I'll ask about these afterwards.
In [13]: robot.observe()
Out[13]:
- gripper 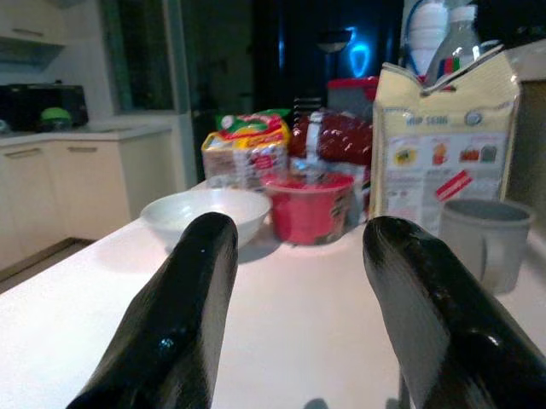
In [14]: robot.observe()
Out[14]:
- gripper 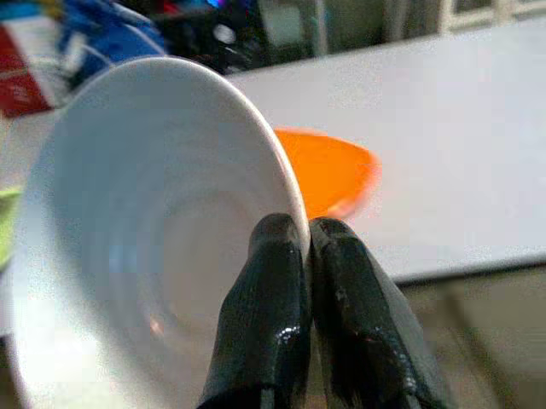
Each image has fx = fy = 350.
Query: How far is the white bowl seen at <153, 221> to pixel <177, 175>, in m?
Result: 0.026 meters.
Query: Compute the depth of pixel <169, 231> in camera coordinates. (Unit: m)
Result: 0.155 meters.
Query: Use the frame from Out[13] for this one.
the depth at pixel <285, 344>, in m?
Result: 0.283 meters.
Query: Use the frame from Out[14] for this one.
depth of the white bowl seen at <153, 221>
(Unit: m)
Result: 0.158 meters.
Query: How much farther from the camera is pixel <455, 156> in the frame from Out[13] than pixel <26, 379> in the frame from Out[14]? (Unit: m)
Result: 0.254 meters.
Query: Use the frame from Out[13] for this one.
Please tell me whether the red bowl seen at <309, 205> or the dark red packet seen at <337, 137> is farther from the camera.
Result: The dark red packet.
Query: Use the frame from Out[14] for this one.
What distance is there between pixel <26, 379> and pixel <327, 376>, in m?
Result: 0.138 meters.
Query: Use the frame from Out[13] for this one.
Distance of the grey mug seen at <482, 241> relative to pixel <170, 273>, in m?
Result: 0.327 meters.
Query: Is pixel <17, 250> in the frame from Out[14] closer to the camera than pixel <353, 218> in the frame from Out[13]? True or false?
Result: True.
